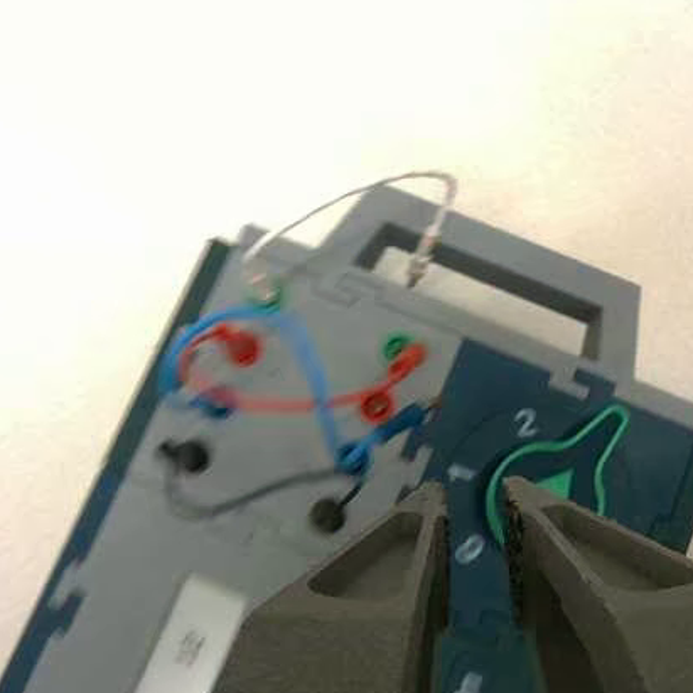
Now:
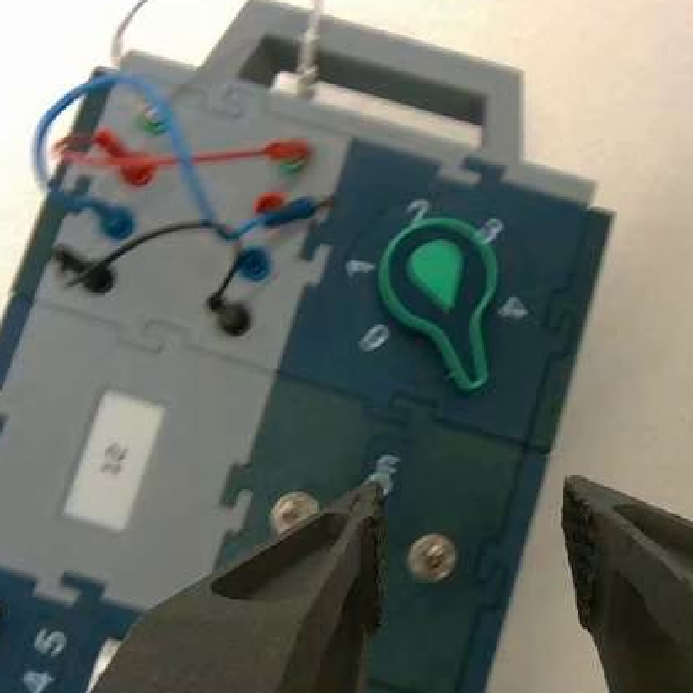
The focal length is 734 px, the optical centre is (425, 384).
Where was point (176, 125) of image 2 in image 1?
[287, 307]
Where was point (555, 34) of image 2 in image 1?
[656, 211]
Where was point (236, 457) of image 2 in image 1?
hidden
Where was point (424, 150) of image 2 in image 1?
[534, 358]
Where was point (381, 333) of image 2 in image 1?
[477, 544]
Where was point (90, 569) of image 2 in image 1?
out of view
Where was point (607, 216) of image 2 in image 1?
out of view
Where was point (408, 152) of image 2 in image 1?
[520, 358]
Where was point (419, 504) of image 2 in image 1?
out of view
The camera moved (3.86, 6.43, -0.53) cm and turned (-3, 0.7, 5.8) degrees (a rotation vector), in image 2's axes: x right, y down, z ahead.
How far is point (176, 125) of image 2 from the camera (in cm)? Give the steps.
In image 1: (287, 307)
Lens distortion: small
With the camera's turn undone = (287, 307) rotated by (3, -0.7, -5.8) degrees = (268, 283)
Parallax in y = 283 − 125 = 158 px
Pixels from centre = 283 − 384 = -101 px
Depth = (focal length × move down − pixels from centre × move ahead) ÷ parallax = (734 × 6.43 − (-101) × (-0.53)) ÷ 158 = (4719.62 − 53.53) ÷ 158 = 4666.09 ÷ 158 = 29.5 cm
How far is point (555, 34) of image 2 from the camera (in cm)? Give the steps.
In image 1: (656, 211)
Lens distortion: small
With the camera's turn undone = (656, 211) rotated by (3, -0.7, -5.8) degrees = (629, 148)
Parallax in y = 148 − 34 = 114 px
Pixels from centre = 148 − 384 = -236 px
Depth = (focal length × move down − pixels from centre × move ahead) ÷ parallax = (734 × 6.43 − (-236) × (-0.53)) ÷ 114 = (4719.62 − 125.08) ÷ 114 = 4594.54 ÷ 114 = 40.3 cm
